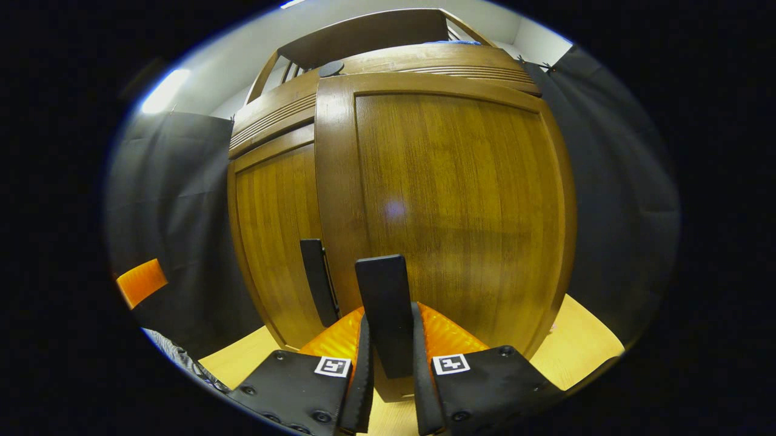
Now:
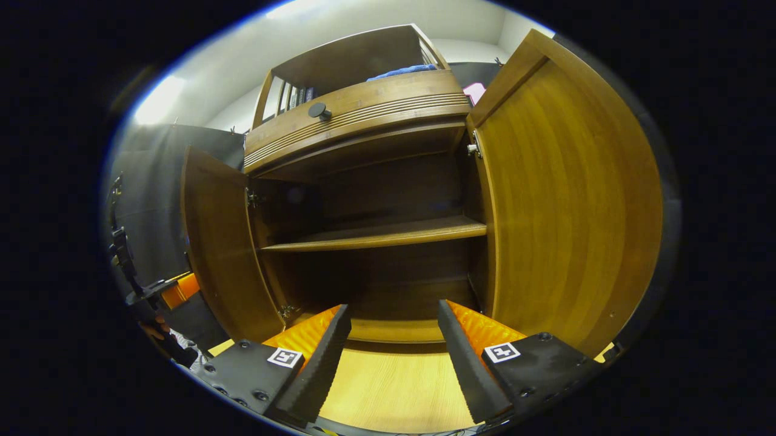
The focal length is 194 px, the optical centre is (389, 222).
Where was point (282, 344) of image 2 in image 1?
on the gripper
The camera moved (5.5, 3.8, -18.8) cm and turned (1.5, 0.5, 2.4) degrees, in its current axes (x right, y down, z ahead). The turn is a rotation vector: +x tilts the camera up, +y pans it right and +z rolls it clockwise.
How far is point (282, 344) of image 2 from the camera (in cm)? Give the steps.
Match in image 1: it moves with the camera, so can't triangulate
Depth ~ 7.7 cm
